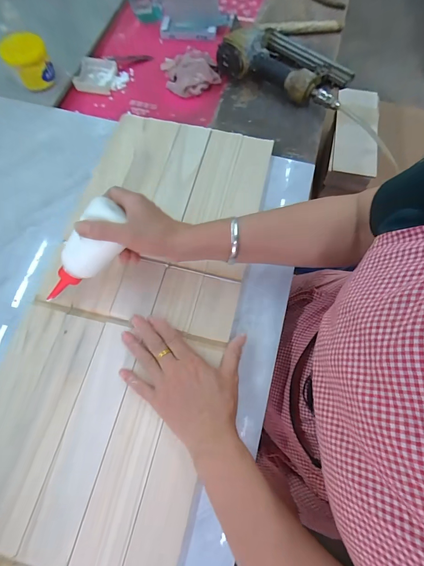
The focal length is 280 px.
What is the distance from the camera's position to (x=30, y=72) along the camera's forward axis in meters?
0.517

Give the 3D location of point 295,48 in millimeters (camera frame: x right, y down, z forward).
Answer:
(175, -490, 586)

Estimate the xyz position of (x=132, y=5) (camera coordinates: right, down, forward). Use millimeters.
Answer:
(-190, -667, 673)

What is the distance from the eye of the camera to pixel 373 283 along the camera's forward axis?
0.673 feet

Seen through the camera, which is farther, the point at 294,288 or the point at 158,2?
the point at 158,2

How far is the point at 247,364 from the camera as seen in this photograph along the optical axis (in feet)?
1.225

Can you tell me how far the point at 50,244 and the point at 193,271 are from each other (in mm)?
229

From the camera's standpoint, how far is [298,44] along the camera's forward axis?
596 mm

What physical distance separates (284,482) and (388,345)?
1.148 ft

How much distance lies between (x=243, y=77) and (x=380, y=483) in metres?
0.666

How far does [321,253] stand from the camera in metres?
0.328

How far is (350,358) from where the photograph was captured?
191 millimetres

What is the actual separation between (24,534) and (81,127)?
592 mm

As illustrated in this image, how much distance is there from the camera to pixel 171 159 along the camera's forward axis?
1.607 ft

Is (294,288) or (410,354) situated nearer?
(410,354)

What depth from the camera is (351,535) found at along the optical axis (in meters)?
0.179

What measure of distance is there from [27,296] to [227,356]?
298mm

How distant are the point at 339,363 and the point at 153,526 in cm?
30.6

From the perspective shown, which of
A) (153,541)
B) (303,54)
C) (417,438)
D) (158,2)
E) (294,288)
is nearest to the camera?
(417,438)

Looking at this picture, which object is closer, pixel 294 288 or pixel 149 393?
pixel 149 393

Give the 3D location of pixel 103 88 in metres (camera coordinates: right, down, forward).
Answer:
(-0.225, -0.403, 0.582)

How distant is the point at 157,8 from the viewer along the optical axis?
657mm

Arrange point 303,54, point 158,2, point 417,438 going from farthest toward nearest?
1. point 158,2
2. point 303,54
3. point 417,438
